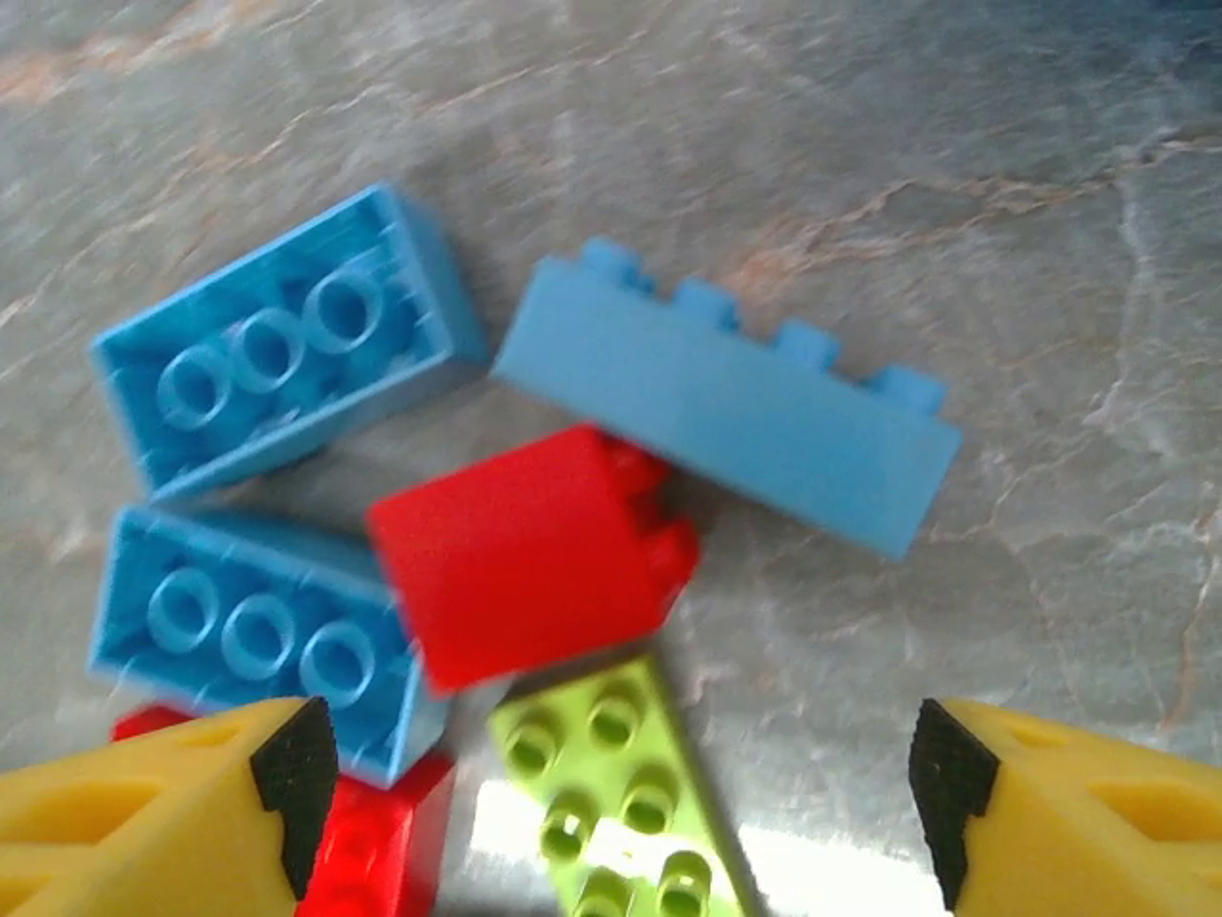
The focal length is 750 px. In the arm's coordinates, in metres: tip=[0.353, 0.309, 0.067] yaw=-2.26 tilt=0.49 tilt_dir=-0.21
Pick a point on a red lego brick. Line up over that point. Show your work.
Red lego brick: pixel (531, 558)
Where the gripper would land: (680, 637)
Offset right in the picture: about -0.017 m
Offset up in the picture: about 0.019 m
Picture right, in the arm's axes = (cos(yaw), sin(yaw)) = (cos(-2.26), sin(-2.26)) = (-0.636, -0.772)
Picture up, in the arm's axes = (-sin(yaw), cos(yaw)) = (0.772, -0.636)
Move = offset right * picture right + offset up * picture up = -0.017 * (-0.636, -0.772) + 0.019 * (0.772, -0.636) = (0.025, 0.001) m
Target = tip + move = (0.353, 0.309) + (0.025, 0.001) = (0.378, 0.310) m
Distance to move = sqrt(0.025^2 + 0.001^2) = 0.025 m
Lined up before the move (within 0.02 m)? 0.025 >= 0.02, so no
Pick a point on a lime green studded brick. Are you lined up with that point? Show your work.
Lime green studded brick: pixel (634, 845)
Where the gripper would land: (680, 637)
Offset right in the picture: about -0.006 m
Offset up in the picture: about -0.035 m
Picture right, in the arm's axes = (cos(yaw), sin(yaw)) = (cos(-2.26), sin(-2.26)) = (-0.636, -0.772)
Picture up, in the arm's axes = (-sin(yaw), cos(yaw)) = (0.772, -0.636)
Move = offset right * picture right + offset up * picture up = -0.006 * (-0.636, -0.772) + (-0.035) * (0.772, -0.636) = (-0.023, 0.027) m
Target = tip + move = (0.353, 0.309) + (-0.023, 0.027) = (0.330, 0.336) m
Distance to move = sqrt((-0.023)^2 + 0.027^2) = 0.035 m
Lined up (within 0.02 m)? 0.035 >= 0.02, so no
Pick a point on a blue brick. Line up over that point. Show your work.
Blue brick: pixel (846, 457)
Where the gripper would land: (680, 637)
Offset right in the picture: about 0.027 m
Offset up in the picture: about 0.034 m
Picture right, in the arm's axes = (cos(yaw), sin(yaw)) = (cos(-2.26), sin(-2.26)) = (-0.636, -0.772)
Picture up, in the arm's axes = (-sin(yaw), cos(yaw)) = (0.772, -0.636)
Move = offset right * picture right + offset up * picture up = 0.027 * (-0.636, -0.772) + 0.034 * (0.772, -0.636) = (0.009, -0.042) m
Target = tip + move = (0.353, 0.309) + (0.009, -0.042) = (0.362, 0.267) m
Distance to move = sqrt(0.009^2 + (-0.042)^2) = 0.043 m
Lined up before the move (within 0.02 m)? 0.043 >= 0.02, so no
